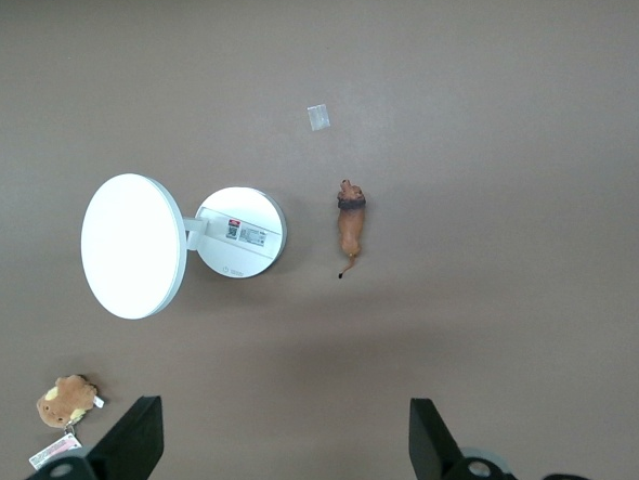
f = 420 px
(1) Is pixel <188, 324> at a shallower depth than the lion statue at <351, 225>? Write 1 for yes and 0 for no.
Solution: 0
